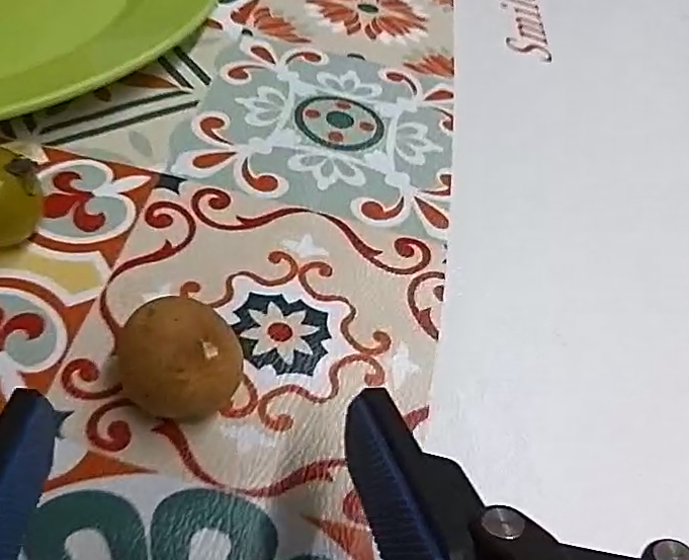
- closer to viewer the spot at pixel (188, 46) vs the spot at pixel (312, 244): the spot at pixel (312, 244)
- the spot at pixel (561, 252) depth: 0.20 metres
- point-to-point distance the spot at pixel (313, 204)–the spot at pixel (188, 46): 0.10 metres
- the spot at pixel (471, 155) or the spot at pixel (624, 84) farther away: the spot at pixel (624, 84)
